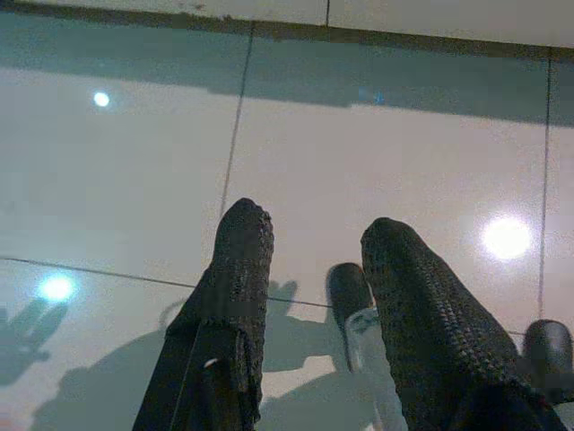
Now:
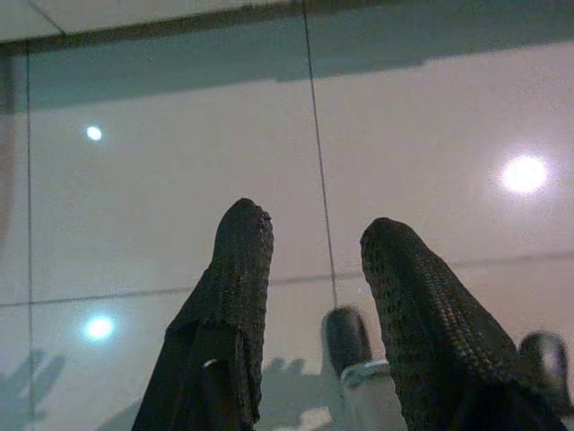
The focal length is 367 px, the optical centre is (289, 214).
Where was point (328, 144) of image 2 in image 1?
[238, 161]
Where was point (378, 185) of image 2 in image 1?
[273, 212]
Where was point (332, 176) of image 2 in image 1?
[233, 193]
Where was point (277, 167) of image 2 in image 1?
[185, 172]
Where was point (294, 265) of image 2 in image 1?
[174, 267]
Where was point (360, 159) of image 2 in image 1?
[264, 183]
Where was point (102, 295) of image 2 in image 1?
out of view
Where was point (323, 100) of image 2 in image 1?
[245, 119]
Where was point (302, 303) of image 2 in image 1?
[170, 305]
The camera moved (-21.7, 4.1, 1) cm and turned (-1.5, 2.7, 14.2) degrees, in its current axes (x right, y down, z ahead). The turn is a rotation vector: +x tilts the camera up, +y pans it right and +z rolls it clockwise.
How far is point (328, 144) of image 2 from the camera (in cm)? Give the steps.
In image 1: (238, 161)
Lens distortion: small
With the camera's turn undone = (238, 161) rotated by (1.5, -2.7, -14.2) degrees = (207, 167)
Parallax in x = 207 - 328 = -121 px
Pixels from centre = 207 - 289 = -82 px
Depth = (focal length * move right - pixels from centre * move ahead) / parallax = (367 * (-21.7) - (-82) * 1) / (-121) = (-7963.9 - (-82)) / (-121) = -7881.9 / (-121) = 65.1 cm
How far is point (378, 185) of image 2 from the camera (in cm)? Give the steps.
In image 1: (273, 212)
Lens distortion: small
With the camera's turn undone = (273, 212) rotated by (1.5, -2.7, -14.2) degrees = (255, 209)
Parallax in x = 255 - 378 = -123 px
Pixels from centre = 255 - 289 = -34 px
Depth = (focal length * move right - pixels from centre * move ahead) / parallax = (367 * (-21.7) - (-34) * 1) / (-123) = (-7963.9 - (-34)) / (-123) = -7929.9 / (-123) = 64.5 cm
